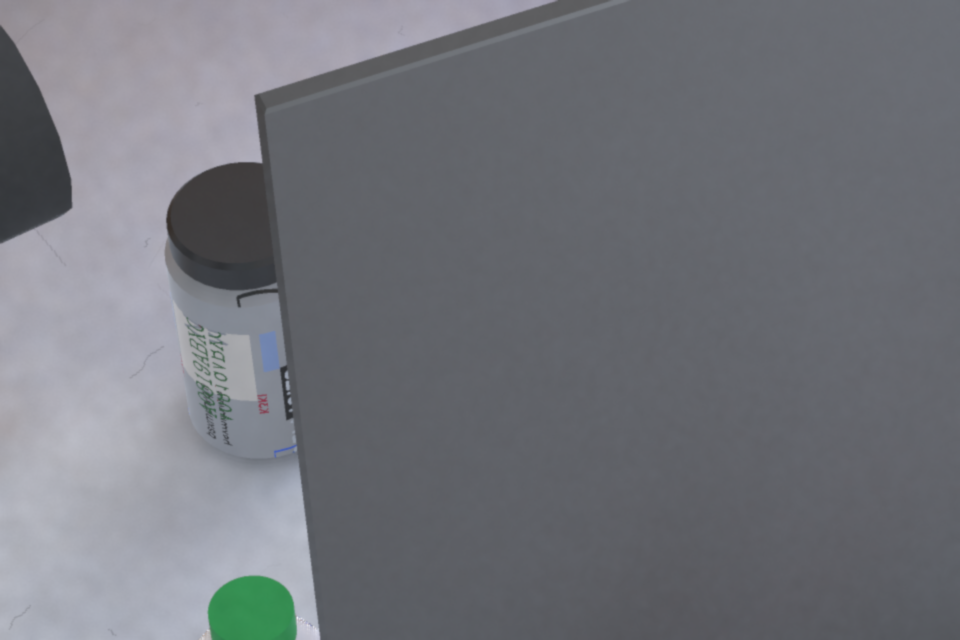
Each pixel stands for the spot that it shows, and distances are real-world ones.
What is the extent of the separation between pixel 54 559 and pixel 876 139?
0.477 metres

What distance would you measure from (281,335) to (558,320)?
0.343 metres

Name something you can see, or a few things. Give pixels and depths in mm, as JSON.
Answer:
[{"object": "jar", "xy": [229, 312], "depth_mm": 1305}]

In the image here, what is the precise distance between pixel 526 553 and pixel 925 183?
0.170m

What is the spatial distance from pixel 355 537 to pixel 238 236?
297mm

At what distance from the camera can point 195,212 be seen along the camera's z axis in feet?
4.295

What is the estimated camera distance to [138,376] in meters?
1.409

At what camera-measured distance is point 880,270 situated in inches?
40.70

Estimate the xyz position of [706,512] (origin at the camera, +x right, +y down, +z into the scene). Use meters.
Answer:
(0.071, 0.061, 1.086)

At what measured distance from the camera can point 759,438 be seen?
1070mm

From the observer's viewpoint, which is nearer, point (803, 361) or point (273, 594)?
point (803, 361)

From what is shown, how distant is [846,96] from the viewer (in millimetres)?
971

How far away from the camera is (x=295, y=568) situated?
1.340 m

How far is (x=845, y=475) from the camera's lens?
1102 mm

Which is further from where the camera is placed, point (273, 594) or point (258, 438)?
point (258, 438)

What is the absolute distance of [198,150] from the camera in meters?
1.494

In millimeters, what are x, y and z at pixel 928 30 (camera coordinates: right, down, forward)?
(126, -81, 965)

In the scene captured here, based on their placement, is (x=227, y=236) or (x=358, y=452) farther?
(x=227, y=236)
